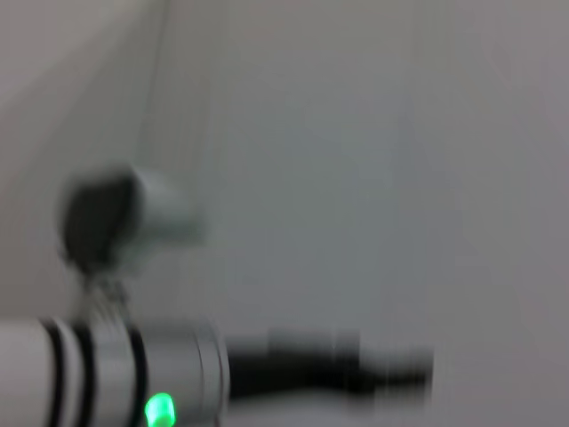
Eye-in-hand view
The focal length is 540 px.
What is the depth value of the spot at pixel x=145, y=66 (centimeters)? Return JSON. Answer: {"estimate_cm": 106.2}
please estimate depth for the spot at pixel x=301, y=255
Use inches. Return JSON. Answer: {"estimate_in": 30.7}
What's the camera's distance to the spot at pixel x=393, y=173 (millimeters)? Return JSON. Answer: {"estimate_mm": 694}
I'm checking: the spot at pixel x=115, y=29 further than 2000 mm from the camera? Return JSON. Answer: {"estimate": false}
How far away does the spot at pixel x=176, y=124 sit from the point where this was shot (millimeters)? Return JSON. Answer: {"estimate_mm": 1085}
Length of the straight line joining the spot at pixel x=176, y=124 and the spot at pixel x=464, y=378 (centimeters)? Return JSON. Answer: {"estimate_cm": 75.5}
